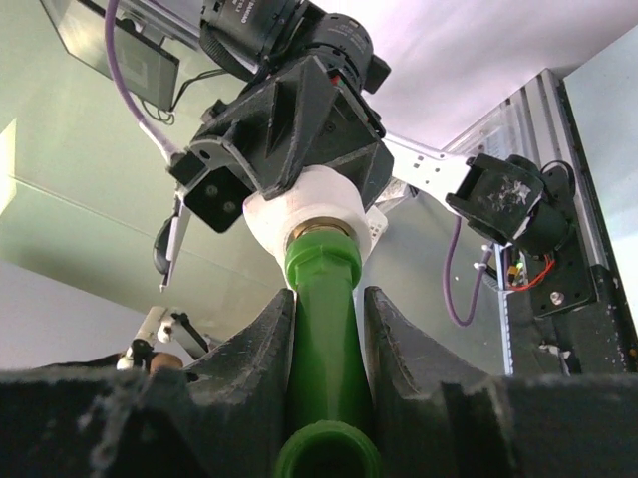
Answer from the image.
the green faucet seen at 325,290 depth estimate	13.2 cm
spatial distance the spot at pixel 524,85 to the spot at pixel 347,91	59.0 cm
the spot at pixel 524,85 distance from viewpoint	69.0 cm
